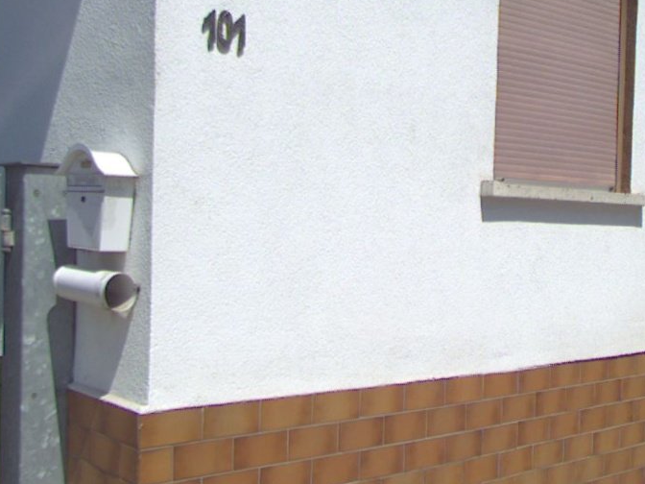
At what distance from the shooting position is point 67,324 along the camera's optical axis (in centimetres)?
362

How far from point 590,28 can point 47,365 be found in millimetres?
3081

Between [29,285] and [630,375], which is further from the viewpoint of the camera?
[630,375]

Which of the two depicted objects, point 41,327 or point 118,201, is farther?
point 41,327

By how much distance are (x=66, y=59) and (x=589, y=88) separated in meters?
2.59

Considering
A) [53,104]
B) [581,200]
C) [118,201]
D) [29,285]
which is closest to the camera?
[118,201]

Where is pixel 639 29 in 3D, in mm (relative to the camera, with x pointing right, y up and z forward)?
(1685, 1083, 4963)

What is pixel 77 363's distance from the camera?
366cm

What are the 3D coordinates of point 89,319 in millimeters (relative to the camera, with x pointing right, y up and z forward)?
(-861, -278, 3607)

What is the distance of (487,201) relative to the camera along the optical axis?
429 centimetres

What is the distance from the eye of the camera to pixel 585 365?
471cm

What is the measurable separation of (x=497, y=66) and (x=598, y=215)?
3.17ft

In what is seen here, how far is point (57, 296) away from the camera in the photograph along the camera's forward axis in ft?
11.8

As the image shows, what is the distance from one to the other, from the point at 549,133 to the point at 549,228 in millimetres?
452

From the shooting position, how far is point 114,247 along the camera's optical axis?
3.32m

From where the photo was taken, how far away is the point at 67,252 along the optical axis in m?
3.62

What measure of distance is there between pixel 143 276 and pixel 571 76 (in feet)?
8.29

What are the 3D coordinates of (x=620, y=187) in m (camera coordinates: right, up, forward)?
(1.60, 0.28, 5.01)

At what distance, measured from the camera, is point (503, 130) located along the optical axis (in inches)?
175

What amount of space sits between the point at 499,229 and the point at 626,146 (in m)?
1.15

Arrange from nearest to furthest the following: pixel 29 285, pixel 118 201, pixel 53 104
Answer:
pixel 118 201 < pixel 29 285 < pixel 53 104

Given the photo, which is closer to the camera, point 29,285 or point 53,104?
point 29,285

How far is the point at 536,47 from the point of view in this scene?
4.55m
